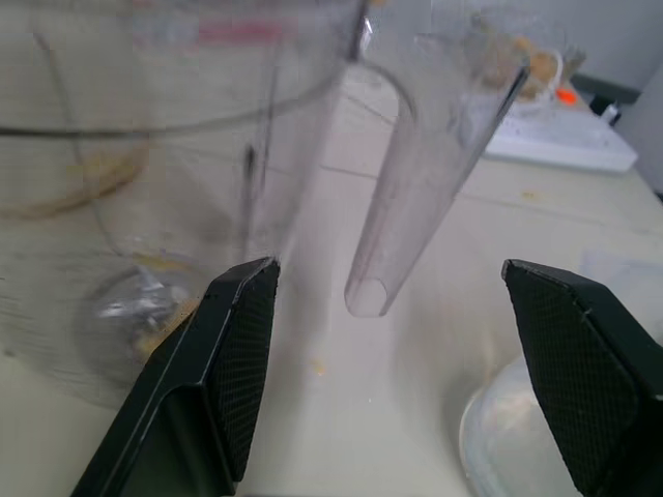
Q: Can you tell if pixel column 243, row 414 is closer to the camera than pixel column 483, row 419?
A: yes
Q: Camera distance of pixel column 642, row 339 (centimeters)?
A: 6
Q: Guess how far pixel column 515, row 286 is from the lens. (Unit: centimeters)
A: 10
